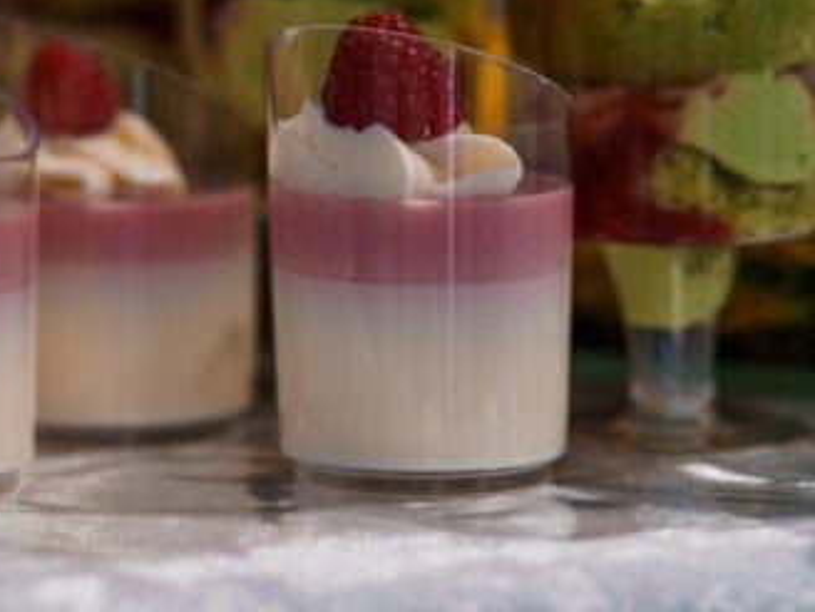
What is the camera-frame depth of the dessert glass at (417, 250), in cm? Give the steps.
Edge pixels: (417, 35), (417, 476)
Physical size parallel to the image plane: about 6.9 cm
Size in pixels = 476 - 35 = 441 px
Focal length: about 4010 px
Depth = focal length * physical size / size in pixels = 4010 * 6.9 / 441 = 62.7 cm
